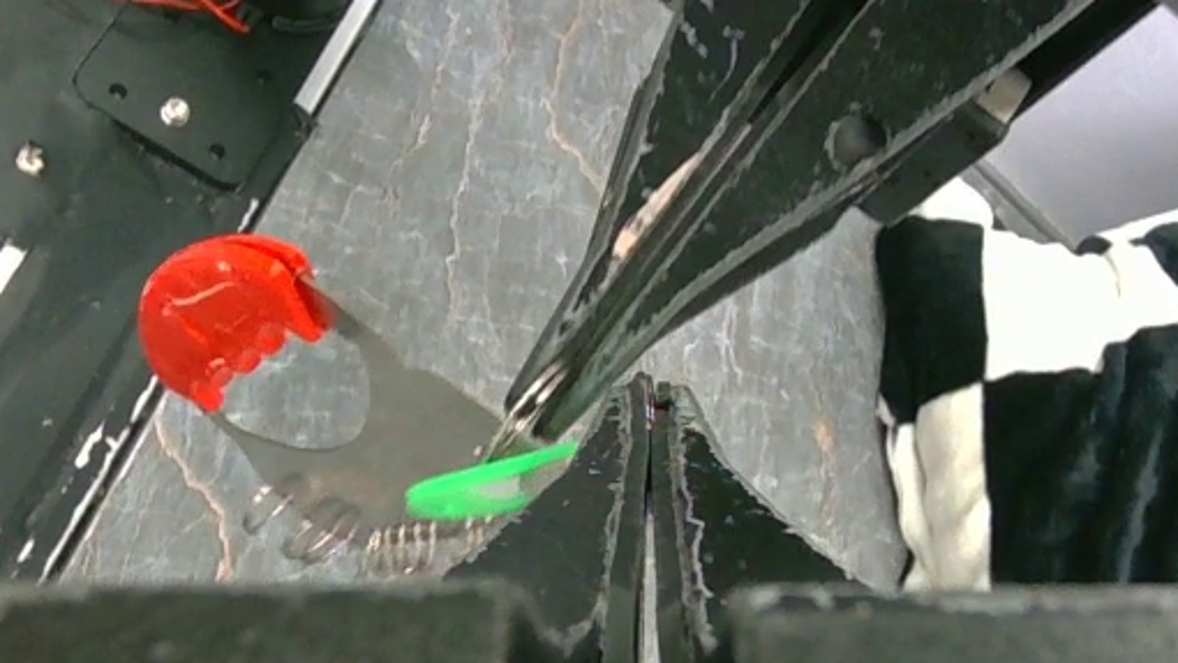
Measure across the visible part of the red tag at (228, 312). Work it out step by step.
Actual size ≈ 2.5 cm
Edge pixels: (184, 250), (261, 359)
Size in the image = √((261 - 184)² + (359 - 250)²) = 133 px
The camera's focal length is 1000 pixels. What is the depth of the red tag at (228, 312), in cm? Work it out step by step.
Depth = focal length × actual size / size in the image = 1000 × 2.5 / 133 = 18.8 cm
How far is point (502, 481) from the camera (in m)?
0.176
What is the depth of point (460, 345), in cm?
45.1
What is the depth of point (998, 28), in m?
0.130
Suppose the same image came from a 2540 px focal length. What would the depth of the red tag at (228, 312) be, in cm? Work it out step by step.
Depth = focal length × actual size / size in the image = 2540 × 2.5 / 133 = 47.7 cm
